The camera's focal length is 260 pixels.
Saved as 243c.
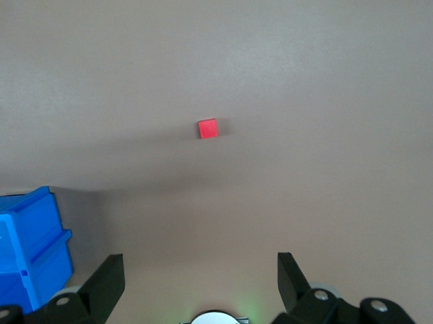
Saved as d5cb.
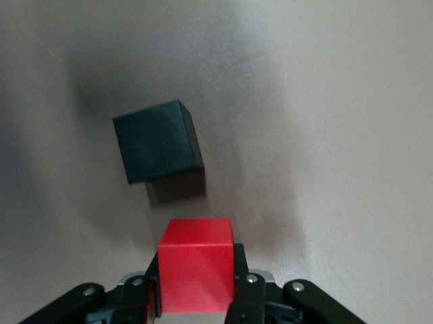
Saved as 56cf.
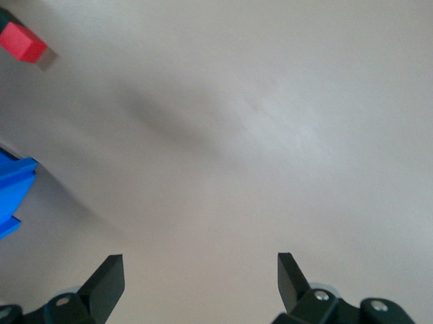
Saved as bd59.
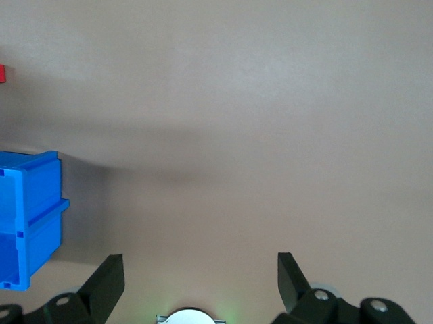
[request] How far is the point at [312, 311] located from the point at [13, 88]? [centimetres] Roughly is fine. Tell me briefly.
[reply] Close to 70 cm.
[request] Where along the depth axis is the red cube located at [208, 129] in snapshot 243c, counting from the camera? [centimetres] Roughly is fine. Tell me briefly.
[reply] I'd estimate 54 cm.
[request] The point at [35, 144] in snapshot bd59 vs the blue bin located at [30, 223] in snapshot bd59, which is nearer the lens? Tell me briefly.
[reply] The blue bin located at [30, 223] in snapshot bd59, by the look of it.
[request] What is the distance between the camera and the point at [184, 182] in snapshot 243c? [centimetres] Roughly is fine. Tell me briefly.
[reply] Maybe 60 cm.
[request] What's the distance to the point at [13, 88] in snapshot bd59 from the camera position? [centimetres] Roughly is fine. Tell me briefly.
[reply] That's 56 cm.
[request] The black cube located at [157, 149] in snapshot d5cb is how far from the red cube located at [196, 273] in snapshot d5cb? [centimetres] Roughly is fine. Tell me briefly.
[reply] Somewhere around 6 cm.
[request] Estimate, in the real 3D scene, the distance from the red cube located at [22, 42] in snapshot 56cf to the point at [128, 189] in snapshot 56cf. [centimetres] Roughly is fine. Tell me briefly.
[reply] Straight line: 26 cm.
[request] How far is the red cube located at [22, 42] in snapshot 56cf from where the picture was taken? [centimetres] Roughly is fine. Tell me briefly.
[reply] Roughly 36 cm from the viewpoint.
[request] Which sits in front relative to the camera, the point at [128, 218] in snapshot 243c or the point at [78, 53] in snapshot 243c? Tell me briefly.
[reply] The point at [78, 53] in snapshot 243c is nearer.
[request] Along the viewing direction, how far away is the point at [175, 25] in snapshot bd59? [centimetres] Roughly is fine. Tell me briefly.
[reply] Its depth is about 52 cm.
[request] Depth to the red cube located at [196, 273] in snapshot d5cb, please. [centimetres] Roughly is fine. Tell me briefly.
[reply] 12 cm or so.
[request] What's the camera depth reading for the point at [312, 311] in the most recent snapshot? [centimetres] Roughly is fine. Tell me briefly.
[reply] Roughly 9 cm.
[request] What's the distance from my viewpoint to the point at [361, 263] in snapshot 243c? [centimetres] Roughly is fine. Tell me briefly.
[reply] It's about 65 cm away.
